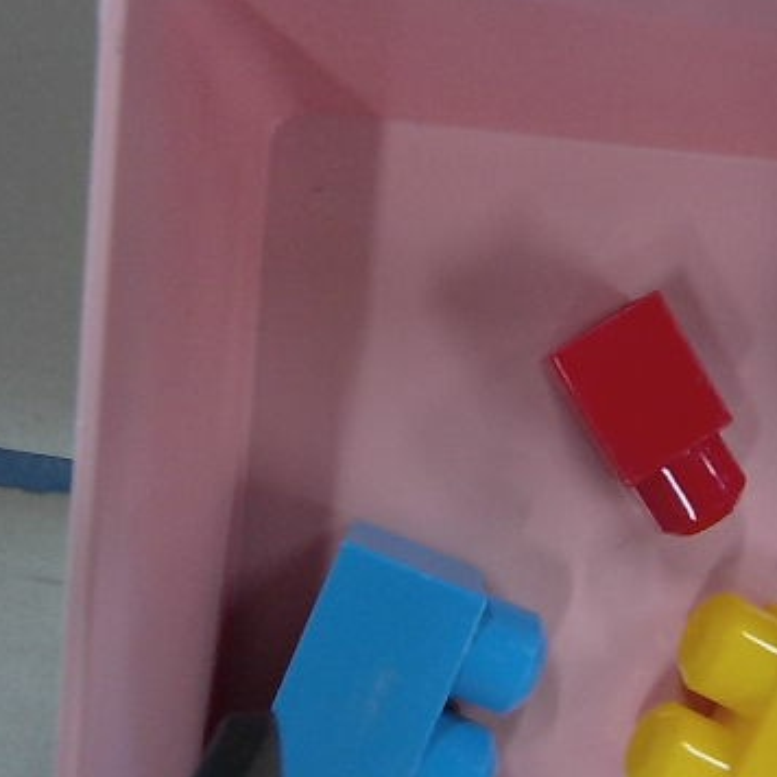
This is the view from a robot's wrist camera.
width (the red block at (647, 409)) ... 0.03 meters
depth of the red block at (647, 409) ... 0.27 meters
